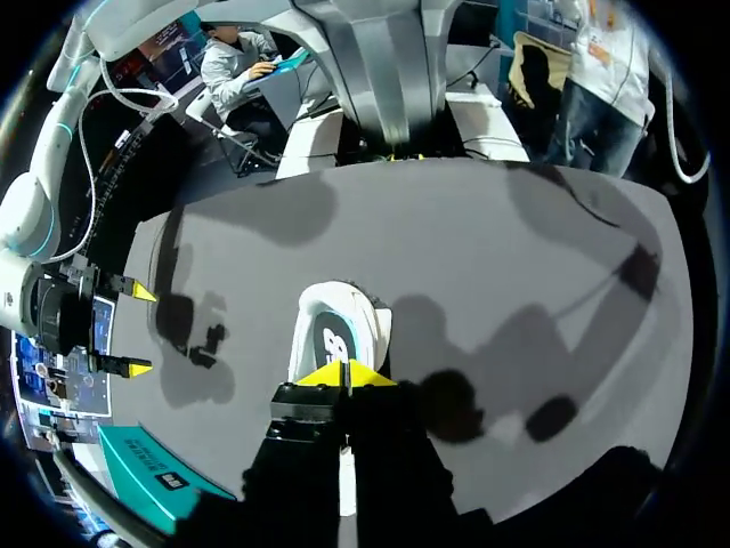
### In the actual world, the point at [373, 295] is how far from the point at [290, 225]?
About 7.2 inches

### Give me the depth of the point at [504, 90].
About 36.1 inches

### Is the camera more than 30 inches away from the point at [234, 121]?
Yes

